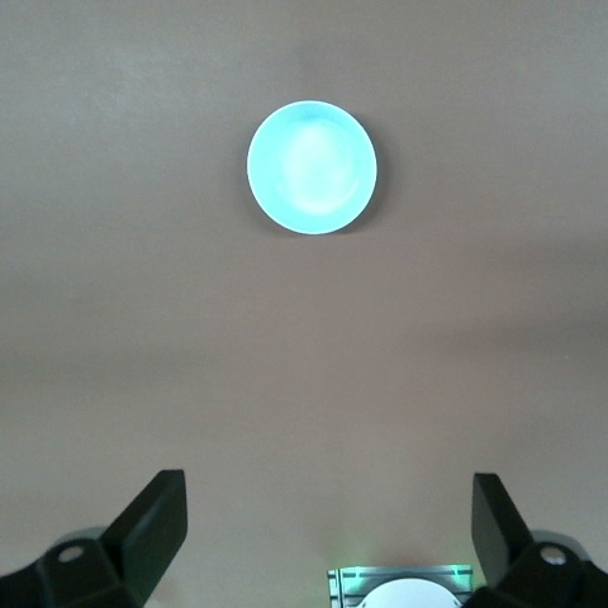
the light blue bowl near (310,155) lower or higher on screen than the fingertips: higher
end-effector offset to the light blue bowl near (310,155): 4 cm to the left, 17 cm up, 35 cm forward
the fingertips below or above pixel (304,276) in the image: below
